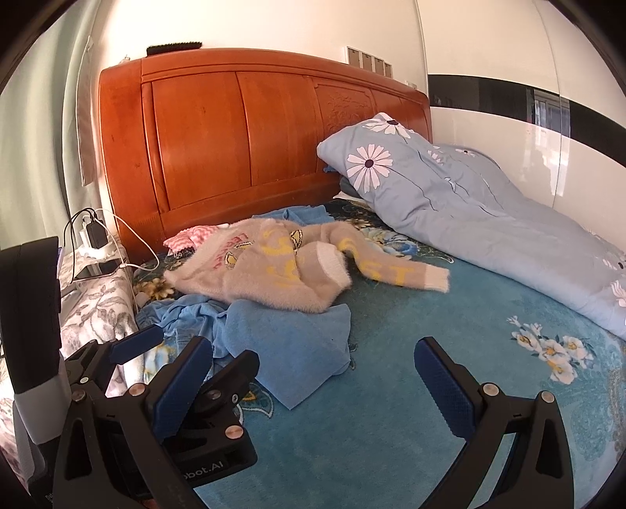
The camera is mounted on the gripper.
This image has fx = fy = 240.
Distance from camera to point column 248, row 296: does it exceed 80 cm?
No.
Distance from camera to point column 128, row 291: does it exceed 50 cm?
No.
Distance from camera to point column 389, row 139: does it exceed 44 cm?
Yes.
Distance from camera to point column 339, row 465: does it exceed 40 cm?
No.
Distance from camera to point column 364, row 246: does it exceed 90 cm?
No.
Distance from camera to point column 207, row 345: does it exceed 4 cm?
Yes.
